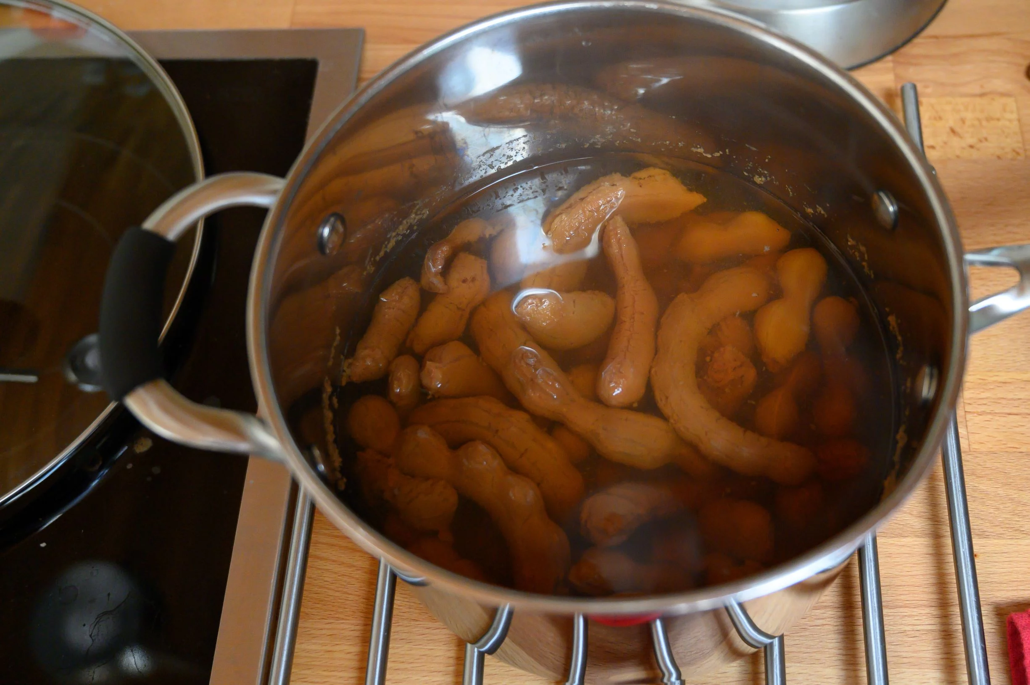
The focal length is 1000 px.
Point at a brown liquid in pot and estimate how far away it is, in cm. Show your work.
Location: (633, 501)
Endpoints: (336, 431), (888, 397)
Apparent span = √((888 - 336)² + (431 - 397)²) = 553 px
Actual span ≈ 21.9 cm
Distance = focal length · actual span / apparent span = 1000 · 21.9 / 553 = 39.6 cm
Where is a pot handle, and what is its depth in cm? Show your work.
Location: (145, 320)
Endpoints: (168, 438), (176, 192)
Apparent span = √((176 - 168)² + (438 - 192)²) = 246 px
Actual span ≈ 7.8 cm
Distance = focal length · actual span / apparent span = 1000 · 7.8 / 246 = 31.7 cm
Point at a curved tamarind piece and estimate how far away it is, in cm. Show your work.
Location: (570, 403)
Endpoints: (473, 324), (708, 475)
Apparent span = √((708 - 473)² + (475 - 324)²) = 279 px
Actual span ≈ 11.3 cm
Distance = focal length · actual span / apparent span = 1000 · 11.3 / 279 = 40.5 cm
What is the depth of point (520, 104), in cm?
45.1
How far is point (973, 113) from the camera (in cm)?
47.8
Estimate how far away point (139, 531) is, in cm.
41.4
